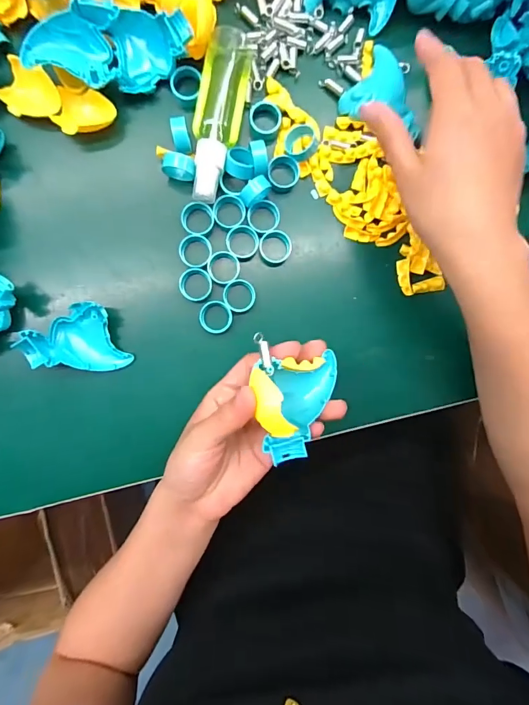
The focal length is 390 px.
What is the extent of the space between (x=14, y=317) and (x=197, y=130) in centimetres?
21.0

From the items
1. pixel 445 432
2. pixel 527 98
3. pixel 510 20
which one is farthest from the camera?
pixel 445 432

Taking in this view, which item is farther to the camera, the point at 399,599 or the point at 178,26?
the point at 399,599

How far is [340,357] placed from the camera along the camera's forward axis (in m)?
0.34

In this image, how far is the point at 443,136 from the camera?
231mm

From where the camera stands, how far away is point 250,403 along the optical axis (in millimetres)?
239

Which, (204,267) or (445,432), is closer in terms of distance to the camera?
(204,267)

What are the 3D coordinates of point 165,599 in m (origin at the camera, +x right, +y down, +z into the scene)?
(-0.082, 0.203, 0.323)

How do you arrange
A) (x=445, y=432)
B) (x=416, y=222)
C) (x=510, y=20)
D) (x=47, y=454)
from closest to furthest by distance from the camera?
(x=416, y=222)
(x=510, y=20)
(x=445, y=432)
(x=47, y=454)

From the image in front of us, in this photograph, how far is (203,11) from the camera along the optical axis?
27.6cm

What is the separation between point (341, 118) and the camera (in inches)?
12.58

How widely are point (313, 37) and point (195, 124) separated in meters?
0.12

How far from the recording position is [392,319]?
0.34 meters

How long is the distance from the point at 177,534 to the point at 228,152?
0.955 feet

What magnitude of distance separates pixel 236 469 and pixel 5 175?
29.5cm

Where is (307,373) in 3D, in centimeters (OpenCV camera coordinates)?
(2.9, 1.4, 26.6)

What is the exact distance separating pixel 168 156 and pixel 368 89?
16.4 cm

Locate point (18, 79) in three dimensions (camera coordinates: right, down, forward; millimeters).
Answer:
(-187, -208, 298)

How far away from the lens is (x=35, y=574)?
84.1 cm

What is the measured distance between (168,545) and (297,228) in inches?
10.69

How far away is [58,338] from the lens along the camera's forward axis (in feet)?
1.01

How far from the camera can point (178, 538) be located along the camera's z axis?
11.64 inches

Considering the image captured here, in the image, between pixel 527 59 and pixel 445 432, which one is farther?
pixel 445 432
